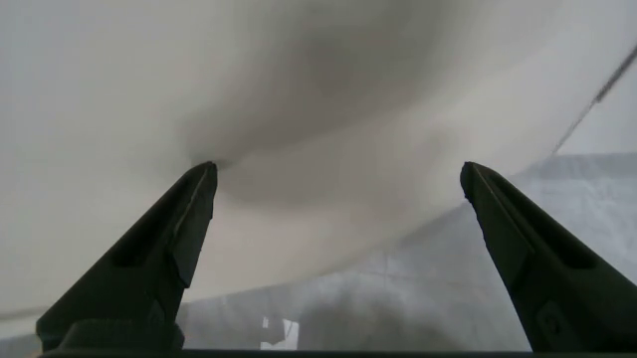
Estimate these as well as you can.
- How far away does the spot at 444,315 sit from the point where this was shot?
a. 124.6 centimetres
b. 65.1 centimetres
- b
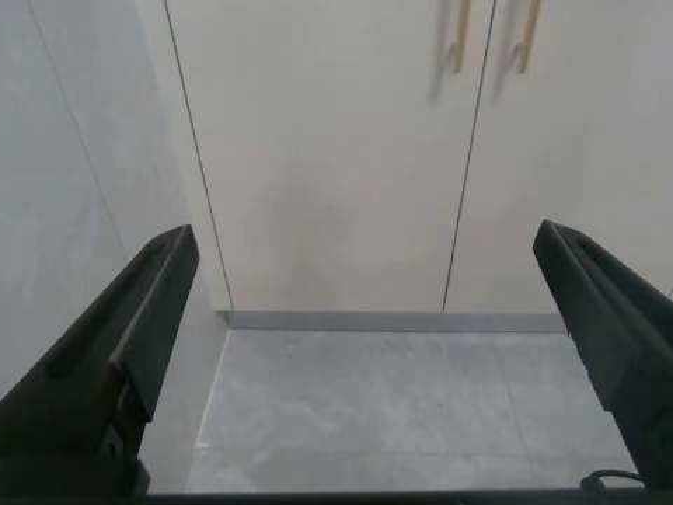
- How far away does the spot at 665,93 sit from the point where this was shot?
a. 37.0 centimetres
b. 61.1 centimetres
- b
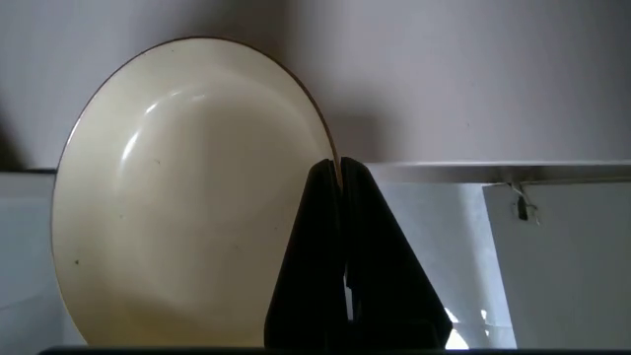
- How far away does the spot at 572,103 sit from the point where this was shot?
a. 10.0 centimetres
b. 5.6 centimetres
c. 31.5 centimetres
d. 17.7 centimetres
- d
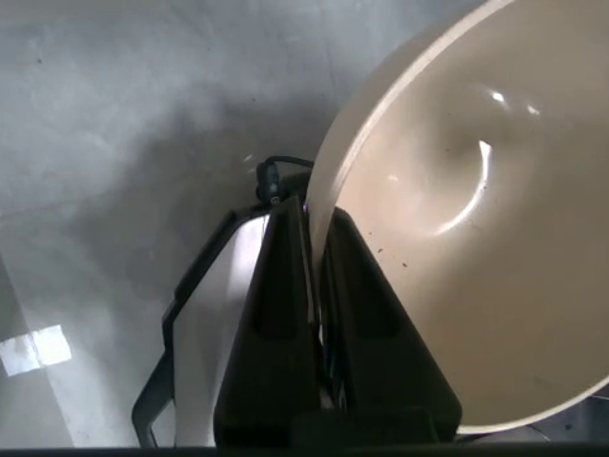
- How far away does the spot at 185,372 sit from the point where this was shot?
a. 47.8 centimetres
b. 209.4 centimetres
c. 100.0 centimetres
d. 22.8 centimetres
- a
